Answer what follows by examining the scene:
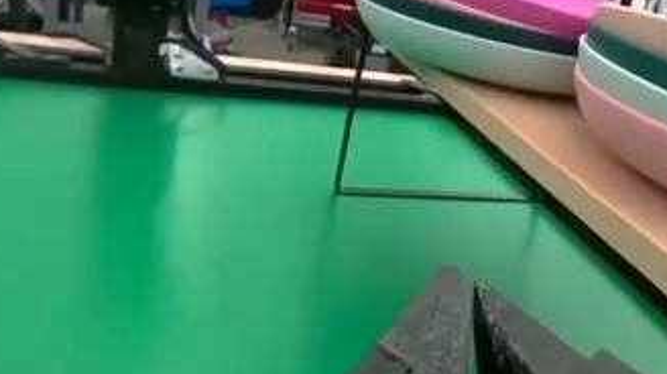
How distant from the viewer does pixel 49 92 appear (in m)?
0.635

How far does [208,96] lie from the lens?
699 mm

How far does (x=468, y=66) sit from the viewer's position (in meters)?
0.326

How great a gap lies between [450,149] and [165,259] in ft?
1.183

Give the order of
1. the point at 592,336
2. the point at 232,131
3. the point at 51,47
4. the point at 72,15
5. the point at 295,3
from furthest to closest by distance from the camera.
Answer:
the point at 295,3
the point at 72,15
the point at 51,47
the point at 232,131
the point at 592,336

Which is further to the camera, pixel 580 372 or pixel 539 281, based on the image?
pixel 539 281

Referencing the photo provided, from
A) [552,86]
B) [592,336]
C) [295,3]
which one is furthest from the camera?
[295,3]

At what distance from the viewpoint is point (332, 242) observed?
46.5cm

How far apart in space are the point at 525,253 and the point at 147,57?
1.394 feet

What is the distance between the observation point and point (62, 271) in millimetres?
386

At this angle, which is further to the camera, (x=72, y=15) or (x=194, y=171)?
(x=72, y=15)

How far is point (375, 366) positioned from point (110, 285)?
33.8cm

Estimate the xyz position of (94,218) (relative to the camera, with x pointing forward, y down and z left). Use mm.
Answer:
(444, 20, 154)

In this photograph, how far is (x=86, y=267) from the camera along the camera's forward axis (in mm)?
394

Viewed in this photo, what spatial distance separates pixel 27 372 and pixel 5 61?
16.78 inches

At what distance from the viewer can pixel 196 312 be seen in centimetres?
37.2

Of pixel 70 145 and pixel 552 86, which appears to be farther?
pixel 70 145

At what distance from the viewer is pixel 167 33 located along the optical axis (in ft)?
2.304

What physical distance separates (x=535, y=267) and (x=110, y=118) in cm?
38.5

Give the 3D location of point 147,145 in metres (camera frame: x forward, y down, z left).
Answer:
(0.562, -0.035, 0.153)

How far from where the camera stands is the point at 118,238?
426 millimetres

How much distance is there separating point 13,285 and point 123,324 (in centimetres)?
6.7

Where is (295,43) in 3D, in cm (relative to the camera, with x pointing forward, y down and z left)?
(358.7, -77.8, 19.6)
